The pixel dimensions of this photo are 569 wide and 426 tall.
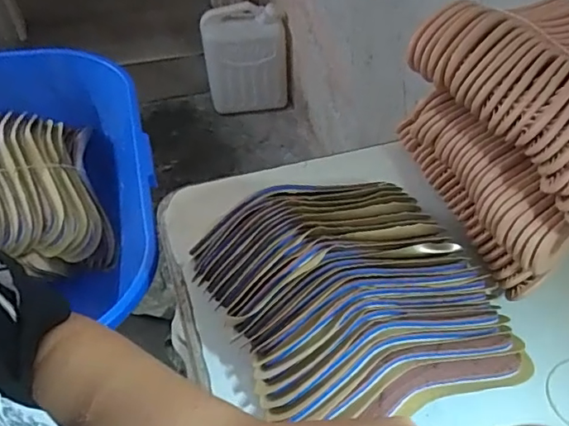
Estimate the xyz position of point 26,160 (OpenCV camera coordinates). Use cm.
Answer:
(-32.3, -6.4, 72.8)

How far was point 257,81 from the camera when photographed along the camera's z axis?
180.0 cm

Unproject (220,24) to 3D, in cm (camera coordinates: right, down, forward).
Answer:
(-18.2, -57.7, 168.5)

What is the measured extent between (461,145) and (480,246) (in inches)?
4.14

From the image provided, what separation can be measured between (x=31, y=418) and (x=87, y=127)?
646mm

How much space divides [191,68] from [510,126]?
1610mm

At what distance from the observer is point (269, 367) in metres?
0.439

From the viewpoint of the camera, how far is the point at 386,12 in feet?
3.539

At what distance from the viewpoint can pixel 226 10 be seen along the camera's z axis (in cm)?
167.8

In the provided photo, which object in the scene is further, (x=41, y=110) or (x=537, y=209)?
(x=41, y=110)

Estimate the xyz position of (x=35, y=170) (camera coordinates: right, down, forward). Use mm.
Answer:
(-312, -51, 725)

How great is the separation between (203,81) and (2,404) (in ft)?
5.743

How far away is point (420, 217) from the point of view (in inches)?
19.88

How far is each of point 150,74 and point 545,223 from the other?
1.755 meters

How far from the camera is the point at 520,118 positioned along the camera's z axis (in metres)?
0.407

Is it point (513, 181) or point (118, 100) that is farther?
point (118, 100)

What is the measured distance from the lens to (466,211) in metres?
0.526

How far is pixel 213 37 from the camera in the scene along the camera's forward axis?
173.8 cm

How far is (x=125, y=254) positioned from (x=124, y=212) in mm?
56

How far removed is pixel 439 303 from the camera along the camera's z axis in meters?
0.456
